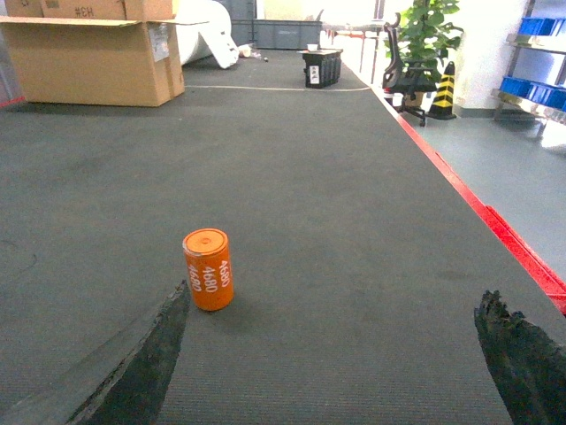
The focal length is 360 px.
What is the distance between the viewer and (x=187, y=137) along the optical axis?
2.966 feet

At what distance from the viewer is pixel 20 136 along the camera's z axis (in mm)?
888

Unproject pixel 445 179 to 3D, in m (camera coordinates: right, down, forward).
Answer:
(0.315, -0.083, 0.716)

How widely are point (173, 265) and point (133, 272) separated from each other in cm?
4.9

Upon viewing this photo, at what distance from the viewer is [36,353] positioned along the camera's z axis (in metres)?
0.341

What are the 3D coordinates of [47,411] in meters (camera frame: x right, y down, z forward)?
(-0.043, 0.034, 0.063)

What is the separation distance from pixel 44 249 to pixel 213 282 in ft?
0.922

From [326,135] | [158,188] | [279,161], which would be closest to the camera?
[158,188]

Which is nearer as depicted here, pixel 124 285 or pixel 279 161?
pixel 124 285

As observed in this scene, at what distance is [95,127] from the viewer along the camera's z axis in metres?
0.969

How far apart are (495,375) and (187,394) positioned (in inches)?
11.22

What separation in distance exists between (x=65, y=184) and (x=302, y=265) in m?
0.491

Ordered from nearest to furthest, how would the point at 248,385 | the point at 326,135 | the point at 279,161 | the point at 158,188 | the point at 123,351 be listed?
the point at 123,351 → the point at 248,385 → the point at 158,188 → the point at 279,161 → the point at 326,135

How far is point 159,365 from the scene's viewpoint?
74mm

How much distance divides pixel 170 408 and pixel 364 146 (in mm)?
733

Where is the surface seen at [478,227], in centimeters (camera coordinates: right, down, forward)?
(29.5, 1.0, 55.5)

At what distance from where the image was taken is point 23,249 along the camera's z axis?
0.481 metres

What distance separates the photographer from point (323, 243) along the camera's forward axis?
510mm

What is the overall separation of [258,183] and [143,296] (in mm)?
333

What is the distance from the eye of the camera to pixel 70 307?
391 mm

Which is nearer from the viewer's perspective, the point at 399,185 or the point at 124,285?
the point at 124,285

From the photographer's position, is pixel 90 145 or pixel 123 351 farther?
pixel 90 145

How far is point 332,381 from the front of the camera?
12.72 inches
